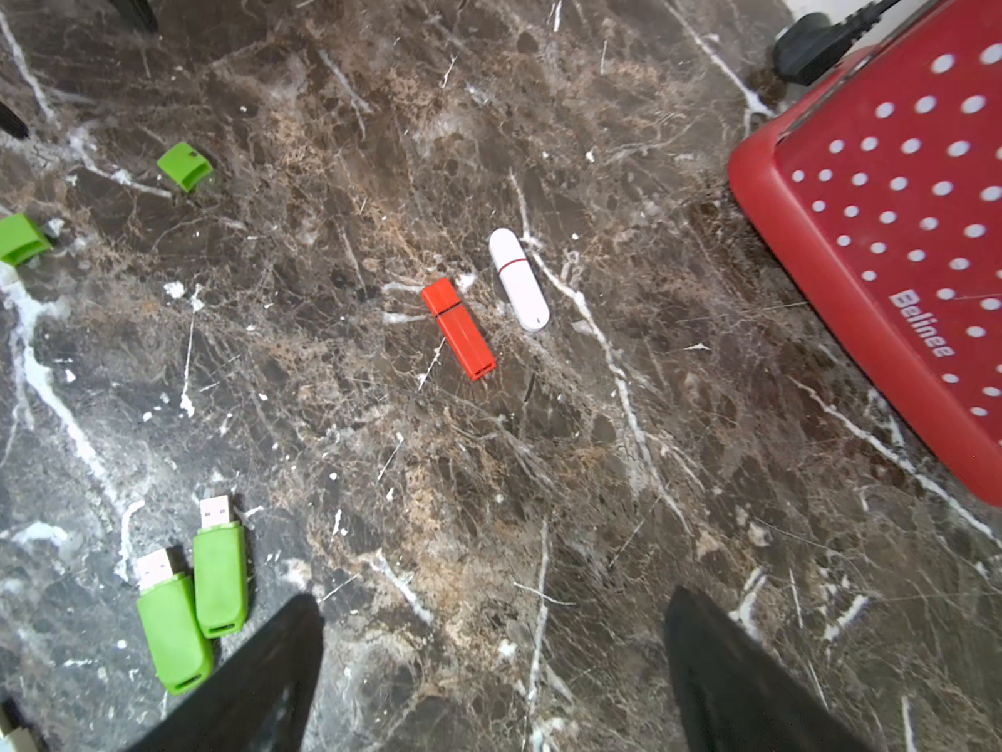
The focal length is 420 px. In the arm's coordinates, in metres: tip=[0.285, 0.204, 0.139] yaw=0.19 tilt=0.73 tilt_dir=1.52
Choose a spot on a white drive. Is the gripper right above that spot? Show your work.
White drive: pixel (521, 286)
Going straight down, the gripper lands at: (446, 541)
Offset right in the picture ≈ 0.036 m
Offset up in the picture ≈ 0.130 m
Picture right, in the arm's axes = (cos(yaw), sin(yaw)) = (cos(0.19), sin(0.19)) = (0.982, 0.189)
Picture up, in the arm's axes = (-sin(yaw), cos(yaw)) = (-0.189, 0.982)
Move = offset right * picture right + offset up * picture up = 0.036 * (0.982, 0.189) + 0.130 * (-0.189, 0.982) = (0.011, 0.134) m
Goal = tip + move = (0.285, 0.204) + (0.011, 0.134) = (0.296, 0.338) m
Distance to move = sqrt(0.011^2 + 0.134^2) = 0.134 m
Lined up (within 0.02 m)? 0.134 >= 0.02, so no
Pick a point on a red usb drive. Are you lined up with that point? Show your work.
Red usb drive: pixel (458, 327)
Going straight down, the gripper lands at: (446, 541)
Offset right in the picture ≈ 0.002 m
Offset up in the picture ≈ 0.105 m
Picture right, in the arm's axes = (cos(yaw), sin(yaw)) = (cos(0.19), sin(0.19)) = (0.982, 0.189)
Picture up, in the arm's axes = (-sin(yaw), cos(yaw)) = (-0.189, 0.982)
Move = offset right * picture right + offset up * picture up = 0.002 * (0.982, 0.189) + 0.105 * (-0.189, 0.982) = (-0.018, 0.103) m
Goal = tip + move = (0.285, 0.204) + (-0.018, 0.103) = (0.267, 0.307) m
Distance to move = sqrt((-0.018)^2 + 0.103^2) = 0.105 m
Lined up (within 0.02 m)? 0.105 >= 0.02, so no
